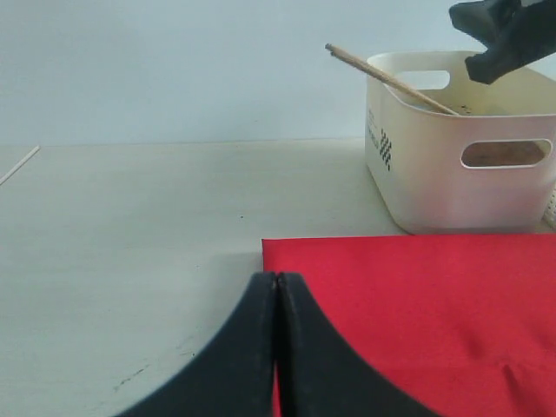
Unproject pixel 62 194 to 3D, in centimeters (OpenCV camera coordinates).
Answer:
(-28.1, 0.6, 56.6)

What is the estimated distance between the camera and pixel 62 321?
1.225 feet

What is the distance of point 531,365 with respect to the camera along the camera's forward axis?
307 mm

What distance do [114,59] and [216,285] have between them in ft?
1.340

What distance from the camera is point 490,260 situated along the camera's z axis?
40.6cm

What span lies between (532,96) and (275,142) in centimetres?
36.2

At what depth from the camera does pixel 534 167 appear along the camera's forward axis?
0.401 metres

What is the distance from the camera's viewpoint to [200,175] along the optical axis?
601mm

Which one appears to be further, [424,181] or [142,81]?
[142,81]

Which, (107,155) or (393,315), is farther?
(107,155)

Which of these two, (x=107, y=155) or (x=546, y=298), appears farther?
(x=107, y=155)

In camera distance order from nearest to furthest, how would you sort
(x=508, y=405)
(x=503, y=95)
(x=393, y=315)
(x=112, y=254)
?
1. (x=508, y=405)
2. (x=393, y=315)
3. (x=112, y=254)
4. (x=503, y=95)

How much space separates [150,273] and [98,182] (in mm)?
228

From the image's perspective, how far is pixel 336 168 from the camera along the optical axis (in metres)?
0.611

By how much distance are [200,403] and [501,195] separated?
425 millimetres

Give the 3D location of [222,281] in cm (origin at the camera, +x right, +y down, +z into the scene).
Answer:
(-5.2, 8.8, 41.1)

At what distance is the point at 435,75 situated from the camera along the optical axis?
635 mm

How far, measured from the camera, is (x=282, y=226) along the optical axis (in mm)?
487

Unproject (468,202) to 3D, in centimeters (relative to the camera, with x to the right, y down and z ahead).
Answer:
(18.8, 1.3, 42.1)

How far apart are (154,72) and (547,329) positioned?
0.579m

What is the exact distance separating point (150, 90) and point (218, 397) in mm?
654

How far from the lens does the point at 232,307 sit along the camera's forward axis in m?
0.380

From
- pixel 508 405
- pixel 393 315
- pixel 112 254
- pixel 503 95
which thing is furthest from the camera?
pixel 503 95
